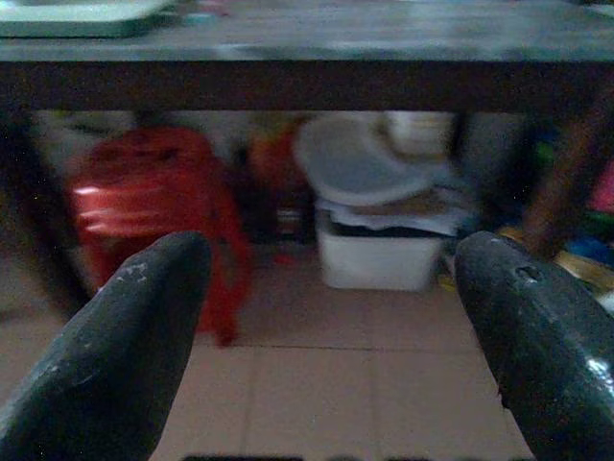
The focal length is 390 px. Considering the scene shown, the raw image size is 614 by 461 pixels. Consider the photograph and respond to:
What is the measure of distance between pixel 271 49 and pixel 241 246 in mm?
602

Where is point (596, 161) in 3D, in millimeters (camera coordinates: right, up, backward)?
(428, 100, -583)

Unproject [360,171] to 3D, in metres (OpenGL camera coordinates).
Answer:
(0.128, 0.147, -1.003)

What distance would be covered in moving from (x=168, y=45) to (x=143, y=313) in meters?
0.513

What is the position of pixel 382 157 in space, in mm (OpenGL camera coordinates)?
(192, 191, -1043)

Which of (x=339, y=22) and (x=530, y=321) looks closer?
(x=530, y=321)

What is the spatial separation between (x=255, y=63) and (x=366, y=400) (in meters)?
0.690

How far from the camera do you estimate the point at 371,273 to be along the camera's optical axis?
3.316 ft

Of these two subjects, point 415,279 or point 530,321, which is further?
point 415,279

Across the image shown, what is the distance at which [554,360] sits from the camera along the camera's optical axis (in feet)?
0.208

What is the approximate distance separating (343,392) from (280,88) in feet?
2.089

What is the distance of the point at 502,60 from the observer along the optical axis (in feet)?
1.607

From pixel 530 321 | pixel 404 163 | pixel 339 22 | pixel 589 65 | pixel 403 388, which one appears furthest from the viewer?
pixel 404 163

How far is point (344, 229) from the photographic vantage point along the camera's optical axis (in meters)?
0.951

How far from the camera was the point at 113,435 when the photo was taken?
0.201 feet

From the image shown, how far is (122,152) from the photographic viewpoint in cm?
82.3

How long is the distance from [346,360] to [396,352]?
119 millimetres

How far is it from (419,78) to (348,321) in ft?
2.062

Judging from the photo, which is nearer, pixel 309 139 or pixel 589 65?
pixel 589 65

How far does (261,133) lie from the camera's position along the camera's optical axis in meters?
1.077

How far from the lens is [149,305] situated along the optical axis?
0.221 ft

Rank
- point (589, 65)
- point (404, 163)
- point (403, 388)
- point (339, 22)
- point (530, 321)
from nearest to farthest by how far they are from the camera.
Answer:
1. point (530, 321)
2. point (589, 65)
3. point (339, 22)
4. point (403, 388)
5. point (404, 163)

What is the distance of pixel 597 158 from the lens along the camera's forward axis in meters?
0.580
